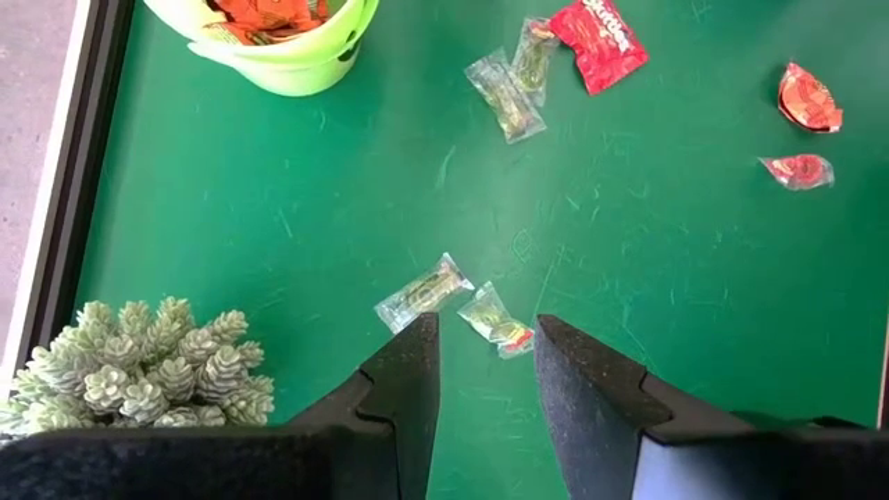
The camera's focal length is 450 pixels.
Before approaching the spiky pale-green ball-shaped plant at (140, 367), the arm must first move 7.5 in to the left and 3.8 in down.
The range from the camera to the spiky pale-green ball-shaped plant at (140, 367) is 10.3 in.
